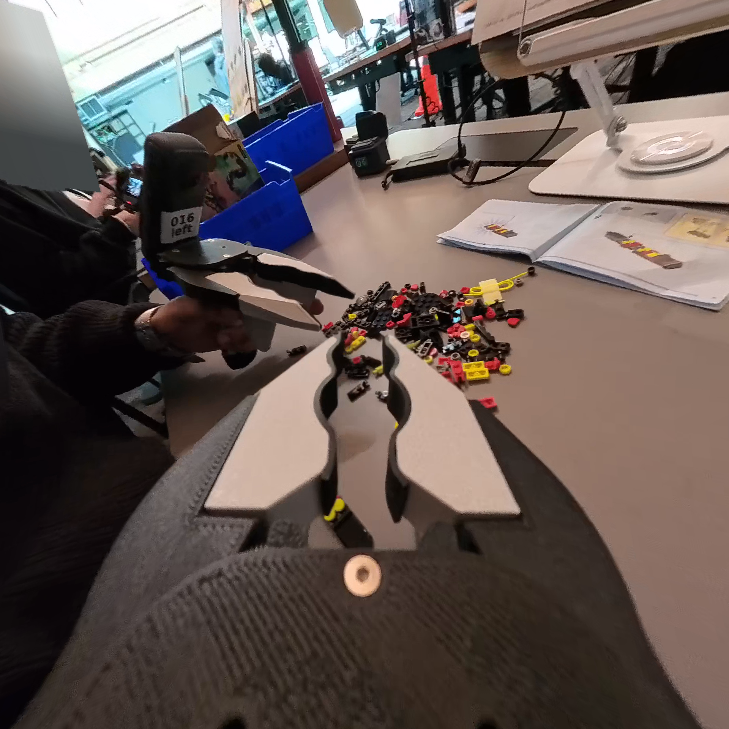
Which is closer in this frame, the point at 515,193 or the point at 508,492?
the point at 508,492

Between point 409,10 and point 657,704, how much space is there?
2555mm

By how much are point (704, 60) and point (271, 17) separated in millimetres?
5008

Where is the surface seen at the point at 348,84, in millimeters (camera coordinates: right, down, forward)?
(-132, -2286, 2493)

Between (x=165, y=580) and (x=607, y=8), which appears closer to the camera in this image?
(x=165, y=580)

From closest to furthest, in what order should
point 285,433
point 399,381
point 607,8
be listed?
1. point 285,433
2. point 399,381
3. point 607,8

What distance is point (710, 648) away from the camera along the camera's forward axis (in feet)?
0.396

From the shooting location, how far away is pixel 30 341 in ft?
1.015

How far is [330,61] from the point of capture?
12.650ft

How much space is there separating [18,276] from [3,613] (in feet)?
3.496

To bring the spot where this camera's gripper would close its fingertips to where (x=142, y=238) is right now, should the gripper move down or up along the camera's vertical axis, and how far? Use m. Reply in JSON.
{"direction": "up", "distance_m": 0.097}

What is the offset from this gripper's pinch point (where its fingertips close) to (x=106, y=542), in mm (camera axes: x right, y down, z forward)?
(-169, 132, 48)

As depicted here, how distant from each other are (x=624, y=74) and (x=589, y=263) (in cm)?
261.4

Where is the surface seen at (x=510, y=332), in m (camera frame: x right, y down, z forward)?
(0.123, -0.027, 0.257)

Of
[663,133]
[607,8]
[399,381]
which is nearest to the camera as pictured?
[399,381]

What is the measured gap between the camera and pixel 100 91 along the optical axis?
418.7cm

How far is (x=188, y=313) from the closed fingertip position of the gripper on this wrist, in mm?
222

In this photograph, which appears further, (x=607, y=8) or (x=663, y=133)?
(x=663, y=133)

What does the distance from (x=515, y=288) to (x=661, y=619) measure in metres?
0.240

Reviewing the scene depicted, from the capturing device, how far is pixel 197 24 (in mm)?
4262

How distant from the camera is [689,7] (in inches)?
7.82

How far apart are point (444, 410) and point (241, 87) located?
1432 mm

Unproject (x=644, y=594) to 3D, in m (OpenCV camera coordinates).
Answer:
(0.125, 0.102, 0.136)

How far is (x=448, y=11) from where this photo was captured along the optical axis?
1545 mm

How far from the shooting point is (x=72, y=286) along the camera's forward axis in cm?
85.6

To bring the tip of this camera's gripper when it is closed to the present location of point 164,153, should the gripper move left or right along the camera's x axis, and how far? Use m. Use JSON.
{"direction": "left", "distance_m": 0.143}

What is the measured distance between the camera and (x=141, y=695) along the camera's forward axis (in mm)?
39
